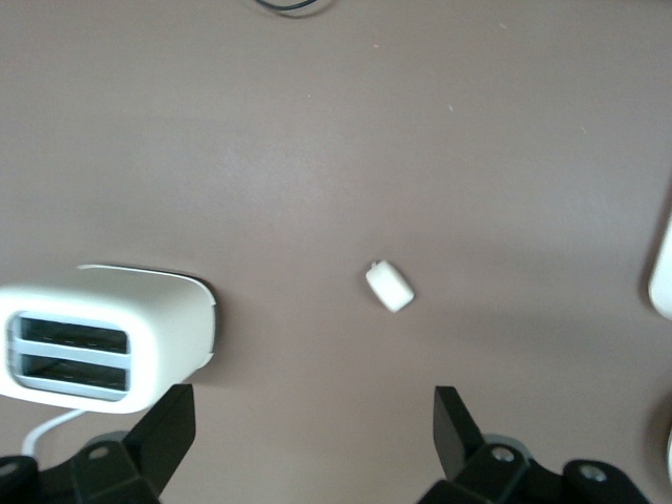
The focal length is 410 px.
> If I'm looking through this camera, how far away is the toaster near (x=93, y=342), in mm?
448 mm
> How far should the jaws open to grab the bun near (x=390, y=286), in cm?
4.2 cm
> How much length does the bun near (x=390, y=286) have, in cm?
7.0 cm
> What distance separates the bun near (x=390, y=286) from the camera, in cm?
52.3 cm
